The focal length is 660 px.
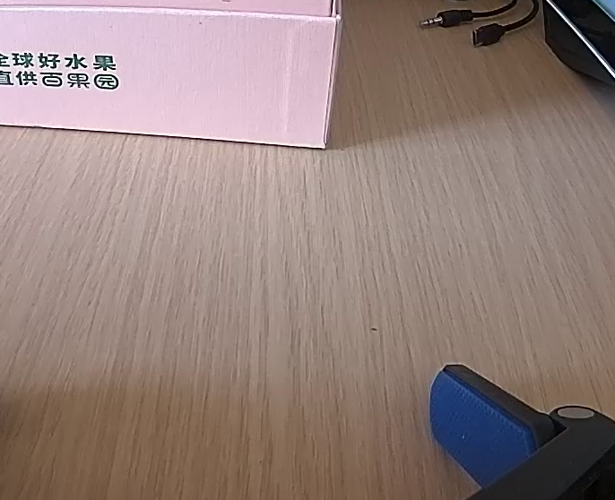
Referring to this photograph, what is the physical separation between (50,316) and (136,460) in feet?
0.163

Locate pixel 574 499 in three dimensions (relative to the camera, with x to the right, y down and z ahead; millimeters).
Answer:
(34, 31, 76)

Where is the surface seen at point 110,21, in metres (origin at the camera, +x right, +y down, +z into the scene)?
(-0.063, -0.074, 0.202)

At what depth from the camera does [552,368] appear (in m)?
0.171

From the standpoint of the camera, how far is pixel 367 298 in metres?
0.184

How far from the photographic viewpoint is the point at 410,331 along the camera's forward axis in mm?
177

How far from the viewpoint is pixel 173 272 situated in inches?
7.22

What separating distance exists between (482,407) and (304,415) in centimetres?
5.2

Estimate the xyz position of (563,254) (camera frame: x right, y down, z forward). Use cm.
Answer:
(8.3, 0.2, 20.6)

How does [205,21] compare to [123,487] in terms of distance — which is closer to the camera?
[123,487]

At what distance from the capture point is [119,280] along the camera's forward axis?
0.589 feet

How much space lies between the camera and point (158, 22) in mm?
203

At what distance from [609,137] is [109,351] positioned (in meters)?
0.220

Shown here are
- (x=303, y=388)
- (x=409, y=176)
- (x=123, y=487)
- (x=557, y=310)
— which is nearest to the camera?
(x=123, y=487)

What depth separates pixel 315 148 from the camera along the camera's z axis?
9.30 inches

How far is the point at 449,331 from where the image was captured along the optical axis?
0.178 m

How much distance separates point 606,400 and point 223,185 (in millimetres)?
134

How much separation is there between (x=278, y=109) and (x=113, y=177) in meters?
0.060

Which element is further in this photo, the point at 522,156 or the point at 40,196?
the point at 522,156

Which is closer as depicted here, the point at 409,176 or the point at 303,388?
the point at 303,388

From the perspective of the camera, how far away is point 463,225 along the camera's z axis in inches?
8.36

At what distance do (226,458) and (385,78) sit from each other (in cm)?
19.2

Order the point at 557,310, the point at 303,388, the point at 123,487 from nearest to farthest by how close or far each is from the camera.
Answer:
the point at 123,487 < the point at 303,388 < the point at 557,310
